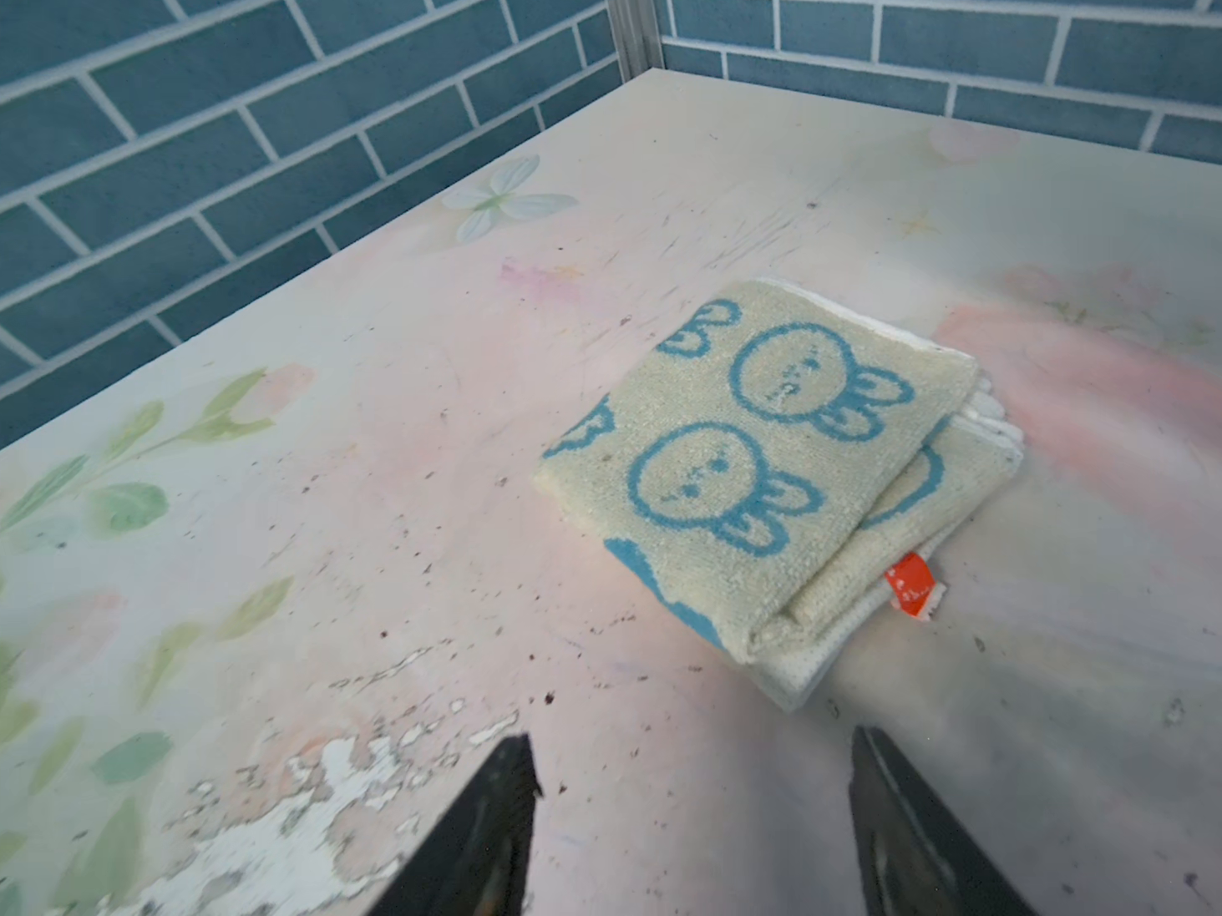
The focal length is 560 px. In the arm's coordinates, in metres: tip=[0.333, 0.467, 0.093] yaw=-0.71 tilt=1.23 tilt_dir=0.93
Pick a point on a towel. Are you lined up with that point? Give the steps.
Towel: pixel (794, 444)
Going straight down, the gripper lands at: (728, 848)
Gap right in the image ≈ 0.031 m
Gap up in the image ≈ 0.106 m
Image right, in the arm's axes = (cos(yaw), sin(yaw)) = (cos(-0.71), sin(-0.71)) = (0.758, -0.652)
Image up, in the arm's axes = (-sin(yaw), cos(yaw)) = (0.652, 0.758)
Move = gap right · image right + gap up · image up = 0.031 · (0.758, -0.652) + 0.106 · (0.652, 0.758) = (0.093, 0.060) m
New position = tip + move = (0.333, 0.467) + (0.093, 0.060) = (0.426, 0.527) m
Length of the move = √(0.093² + 0.060²) = 0.111 m
Lined up (within 0.02 m)? 0.111 ≥ 0.02, so no
